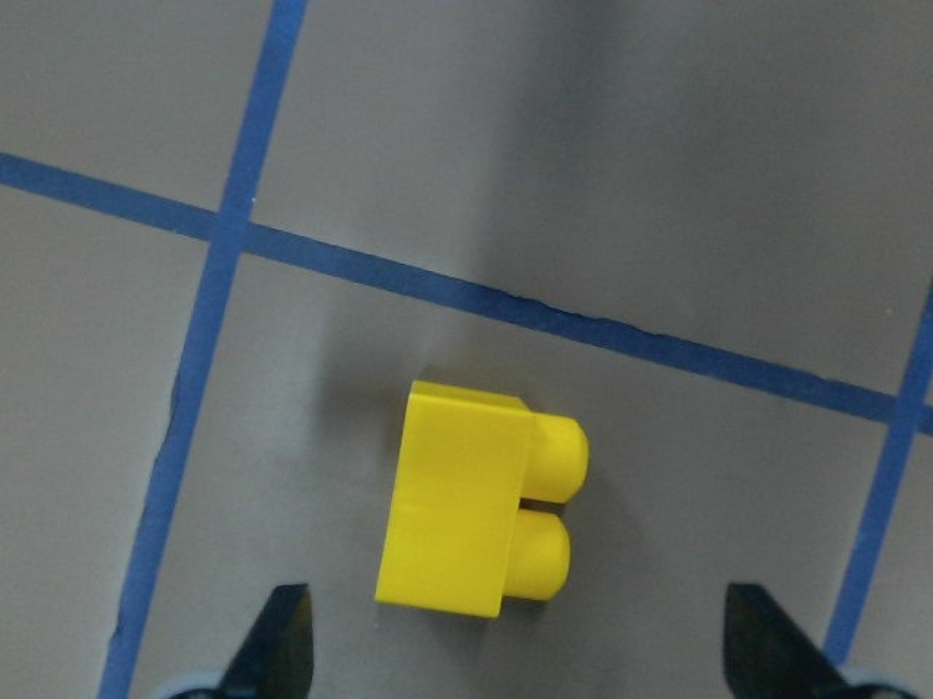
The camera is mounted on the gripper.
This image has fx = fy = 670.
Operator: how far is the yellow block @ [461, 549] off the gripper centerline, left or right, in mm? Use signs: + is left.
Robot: 15
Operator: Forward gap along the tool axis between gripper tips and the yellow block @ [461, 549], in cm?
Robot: 2.3
